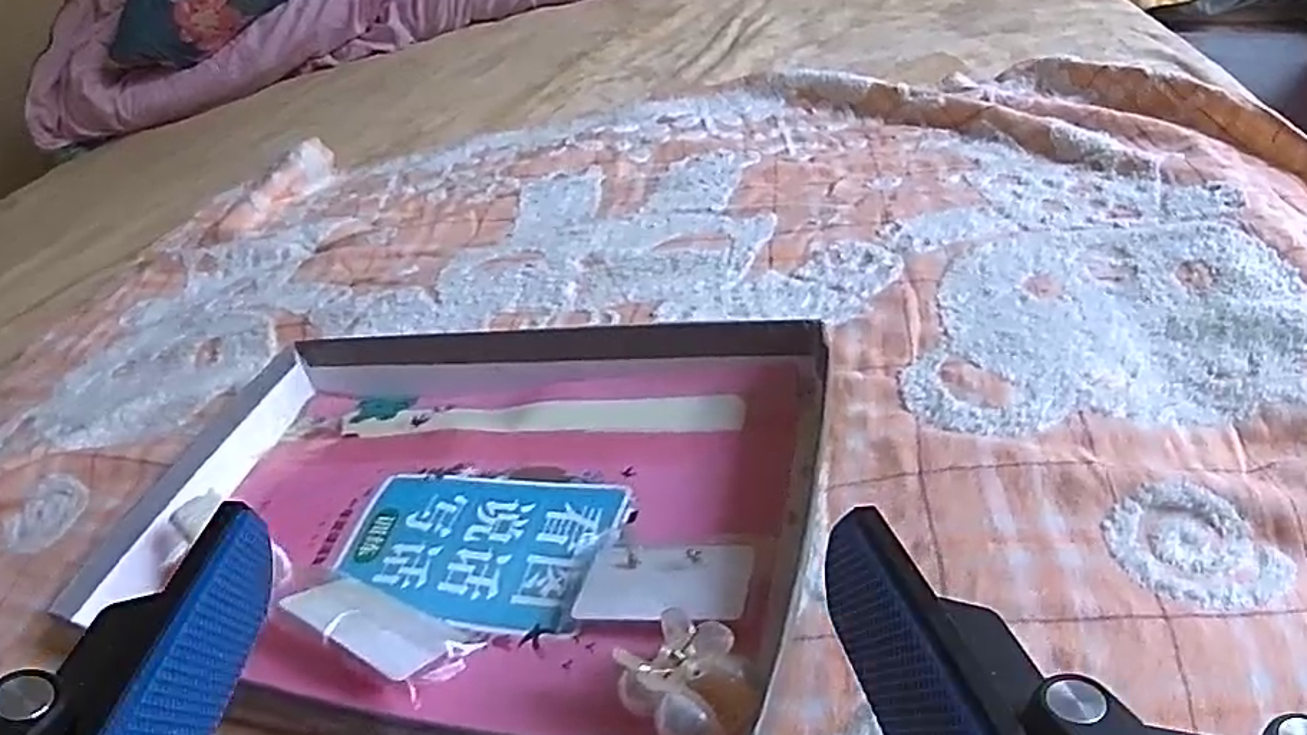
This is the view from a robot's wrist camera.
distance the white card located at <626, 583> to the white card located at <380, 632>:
93mm
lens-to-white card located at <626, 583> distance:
316mm
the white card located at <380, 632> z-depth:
305mm
